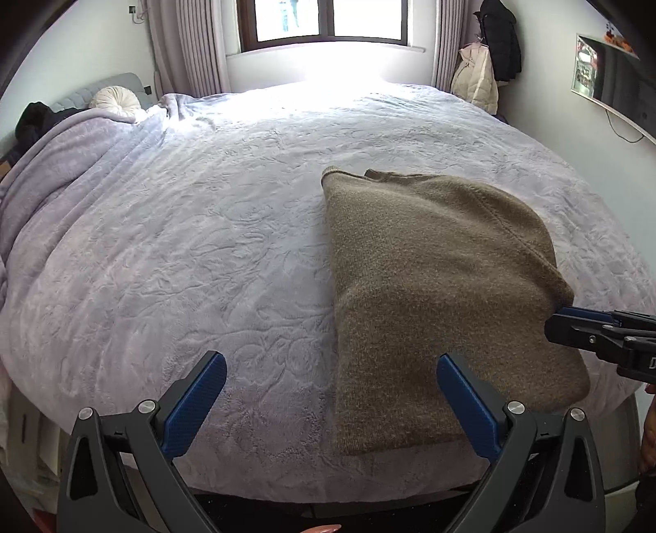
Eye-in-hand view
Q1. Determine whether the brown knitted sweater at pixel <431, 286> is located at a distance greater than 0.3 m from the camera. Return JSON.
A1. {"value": false}

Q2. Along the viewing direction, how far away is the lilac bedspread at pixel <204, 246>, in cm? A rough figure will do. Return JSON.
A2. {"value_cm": 26}

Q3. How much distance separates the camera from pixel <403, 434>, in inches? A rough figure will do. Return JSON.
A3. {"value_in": 4}

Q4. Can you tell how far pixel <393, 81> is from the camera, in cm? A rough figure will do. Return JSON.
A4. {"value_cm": 144}

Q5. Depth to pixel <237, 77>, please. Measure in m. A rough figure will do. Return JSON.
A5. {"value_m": 1.41}

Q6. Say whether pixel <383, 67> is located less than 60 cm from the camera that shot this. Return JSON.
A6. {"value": false}

